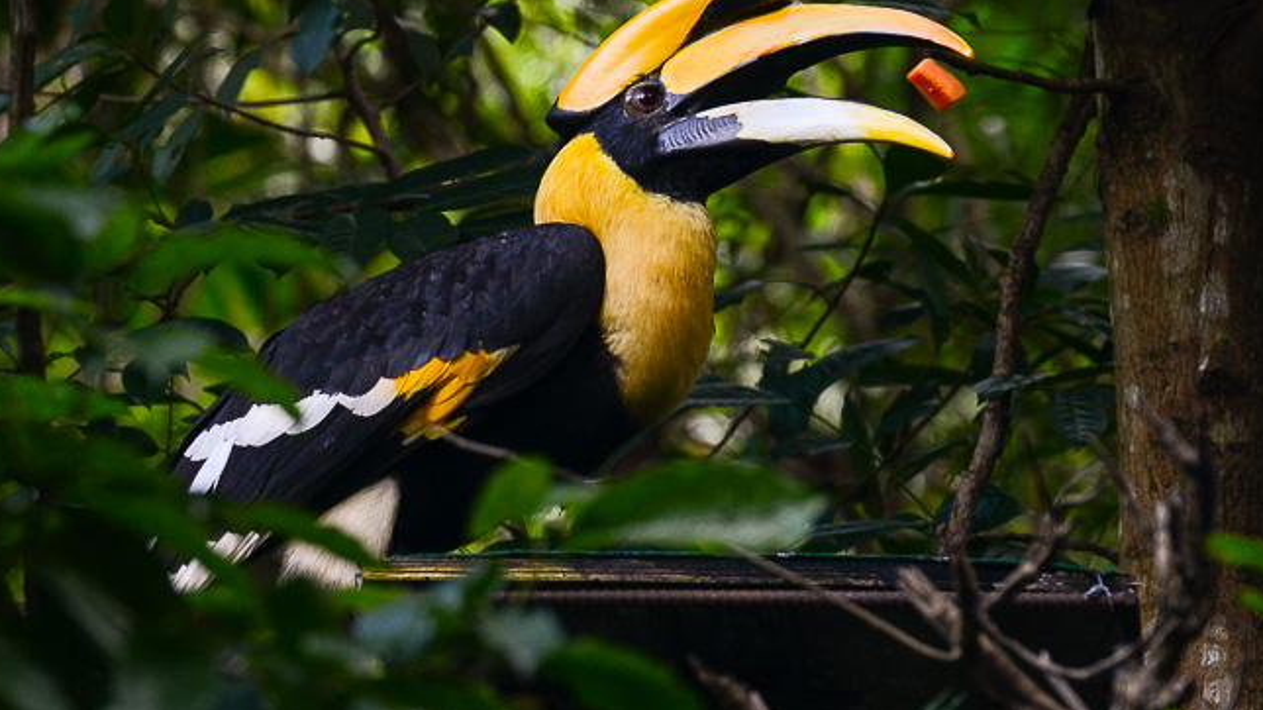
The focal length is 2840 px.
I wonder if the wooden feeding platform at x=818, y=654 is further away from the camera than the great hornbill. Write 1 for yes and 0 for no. 0
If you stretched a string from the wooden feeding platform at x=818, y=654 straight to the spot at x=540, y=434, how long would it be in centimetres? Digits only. 54
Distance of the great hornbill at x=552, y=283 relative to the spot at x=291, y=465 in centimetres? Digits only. 27
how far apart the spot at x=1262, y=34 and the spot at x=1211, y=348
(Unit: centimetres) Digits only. 25
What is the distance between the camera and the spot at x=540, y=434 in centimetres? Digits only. 243
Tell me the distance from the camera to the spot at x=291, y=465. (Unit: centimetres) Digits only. 237
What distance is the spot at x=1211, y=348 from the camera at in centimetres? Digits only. 221
